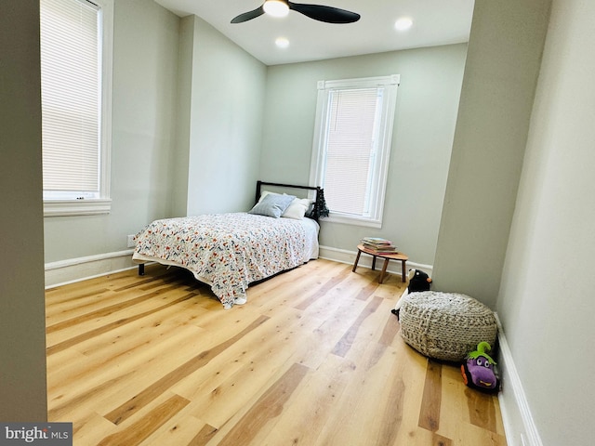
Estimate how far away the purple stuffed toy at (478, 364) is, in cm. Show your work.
Edge pixels: (482, 341), (482, 391)
True span ≈ 27.9 cm
Apparent span = 391 - 341 = 50 px
Focal length ≈ 290 px
Distance from the camera = focal length × true span / apparent span = 290 × 27.9 / 50 = 161.8 cm
